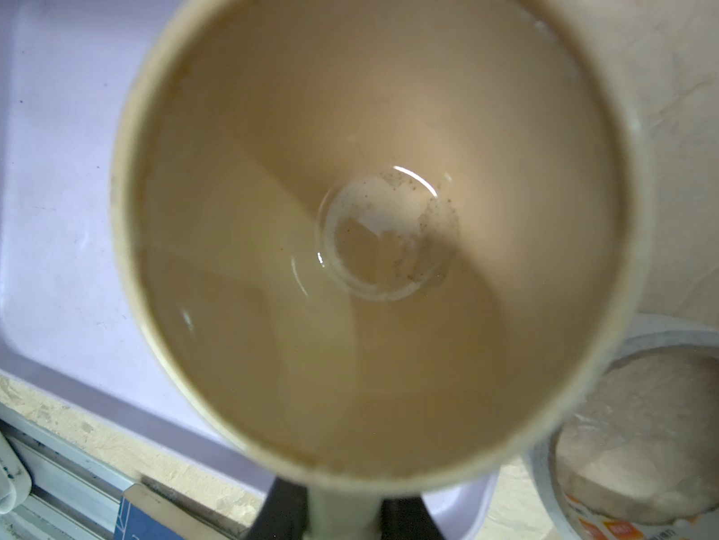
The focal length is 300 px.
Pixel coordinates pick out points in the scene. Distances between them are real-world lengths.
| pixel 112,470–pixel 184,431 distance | 72 mm |
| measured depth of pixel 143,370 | 168 mm |
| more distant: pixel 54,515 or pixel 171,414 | pixel 54,515 |
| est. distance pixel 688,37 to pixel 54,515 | 411 mm |
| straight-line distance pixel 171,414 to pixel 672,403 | 233 mm |
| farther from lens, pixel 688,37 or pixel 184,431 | pixel 184,431 |
